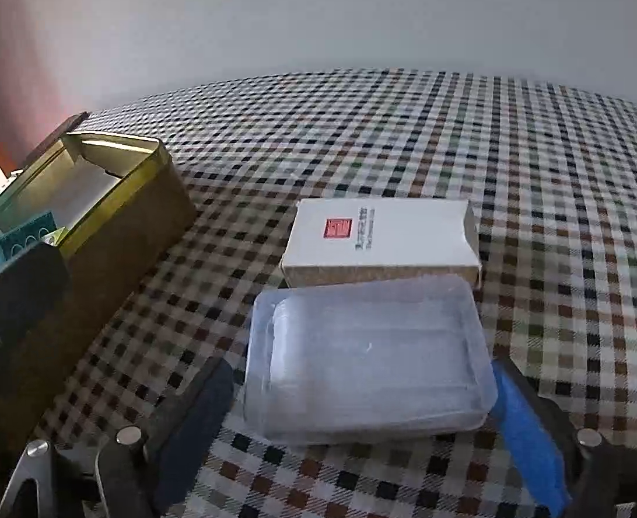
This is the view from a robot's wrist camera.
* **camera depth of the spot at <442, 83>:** 0.286 m
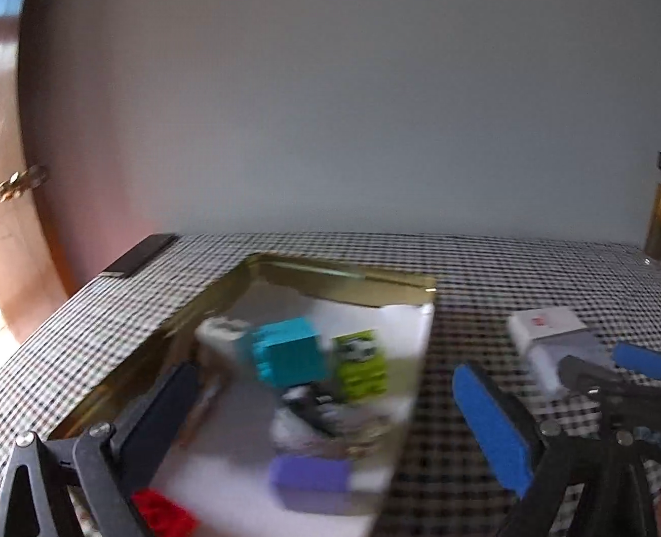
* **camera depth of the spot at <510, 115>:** 0.379 m
